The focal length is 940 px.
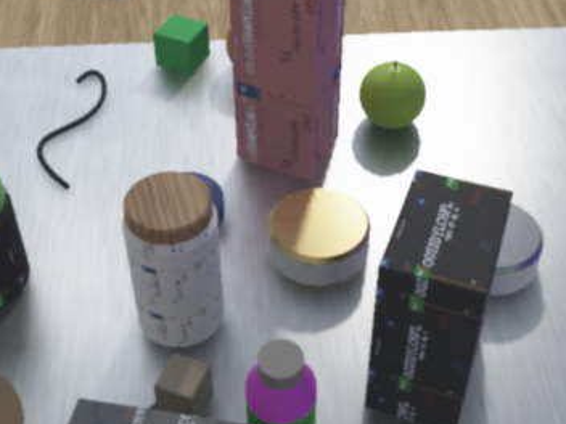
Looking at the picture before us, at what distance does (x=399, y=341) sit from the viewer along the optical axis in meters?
0.62

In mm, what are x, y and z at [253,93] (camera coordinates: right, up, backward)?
(-26, 102, -807)

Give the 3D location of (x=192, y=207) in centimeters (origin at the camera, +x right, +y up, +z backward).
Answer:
(-6.2, 0.3, -64.6)

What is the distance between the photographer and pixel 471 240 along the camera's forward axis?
1.934 feet

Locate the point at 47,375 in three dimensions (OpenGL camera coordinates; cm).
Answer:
(-17.3, -12.0, -70.8)

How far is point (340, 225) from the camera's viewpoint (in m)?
0.76

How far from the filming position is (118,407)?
2.026ft

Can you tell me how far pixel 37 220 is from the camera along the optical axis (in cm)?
81.8

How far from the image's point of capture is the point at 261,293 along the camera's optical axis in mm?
760

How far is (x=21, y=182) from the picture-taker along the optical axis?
2.791 feet

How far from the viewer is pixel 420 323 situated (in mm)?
599

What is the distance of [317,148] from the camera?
0.84 m
